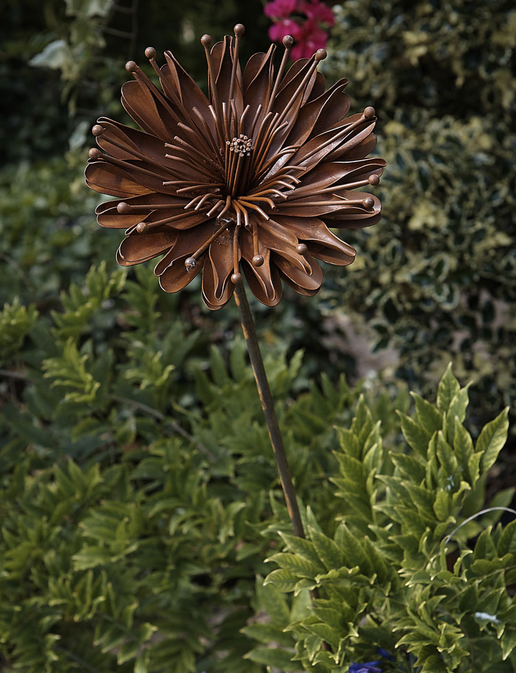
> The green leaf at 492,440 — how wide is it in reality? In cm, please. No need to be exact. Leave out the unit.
2
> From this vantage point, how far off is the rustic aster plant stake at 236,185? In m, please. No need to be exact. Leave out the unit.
0.71
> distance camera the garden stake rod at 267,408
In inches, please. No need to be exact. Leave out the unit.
29
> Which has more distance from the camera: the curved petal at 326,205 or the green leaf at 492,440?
green leaf
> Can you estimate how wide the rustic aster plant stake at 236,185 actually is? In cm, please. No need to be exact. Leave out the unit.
20
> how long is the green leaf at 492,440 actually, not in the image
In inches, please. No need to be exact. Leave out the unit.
2
